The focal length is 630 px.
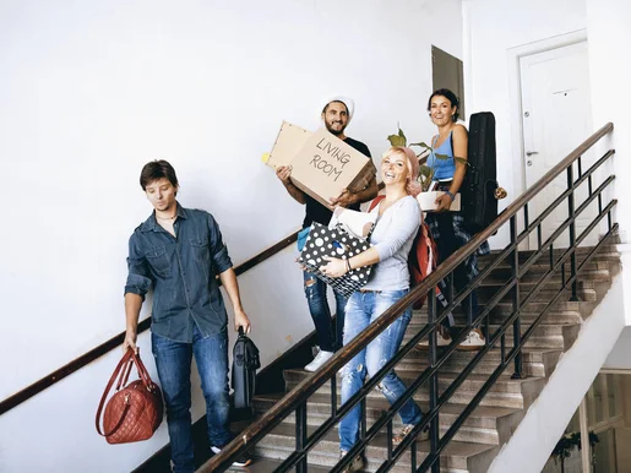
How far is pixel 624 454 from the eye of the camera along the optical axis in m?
6.60

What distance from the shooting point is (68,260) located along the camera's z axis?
2810 mm

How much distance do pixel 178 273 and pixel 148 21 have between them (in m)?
1.34

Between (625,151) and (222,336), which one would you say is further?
(625,151)

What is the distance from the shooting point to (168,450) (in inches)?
120

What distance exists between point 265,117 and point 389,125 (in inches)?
53.3

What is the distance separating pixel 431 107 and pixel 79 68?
1679mm

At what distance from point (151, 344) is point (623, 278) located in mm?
2570

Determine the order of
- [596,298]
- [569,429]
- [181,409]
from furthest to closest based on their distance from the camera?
[569,429] > [596,298] > [181,409]

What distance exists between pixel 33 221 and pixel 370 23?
298 centimetres

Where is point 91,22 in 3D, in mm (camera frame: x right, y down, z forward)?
(-1045, -997, 2954)

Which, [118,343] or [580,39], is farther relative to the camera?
[580,39]

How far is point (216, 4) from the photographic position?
3549 millimetres

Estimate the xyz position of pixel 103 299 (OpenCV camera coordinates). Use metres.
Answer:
(-0.98, 0.29, 2.92)

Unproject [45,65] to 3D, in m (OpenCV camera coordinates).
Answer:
(-1.18, -0.75, 2.78)

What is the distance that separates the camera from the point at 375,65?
15.5ft

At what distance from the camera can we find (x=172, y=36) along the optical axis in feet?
10.9

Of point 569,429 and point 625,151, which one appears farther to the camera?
point 569,429

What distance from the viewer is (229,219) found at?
355 centimetres

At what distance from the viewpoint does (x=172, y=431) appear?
8.87 ft

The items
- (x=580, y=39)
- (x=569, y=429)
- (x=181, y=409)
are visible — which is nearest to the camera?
(x=181, y=409)

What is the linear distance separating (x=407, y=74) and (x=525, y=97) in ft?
3.62

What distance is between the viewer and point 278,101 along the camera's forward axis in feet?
12.7
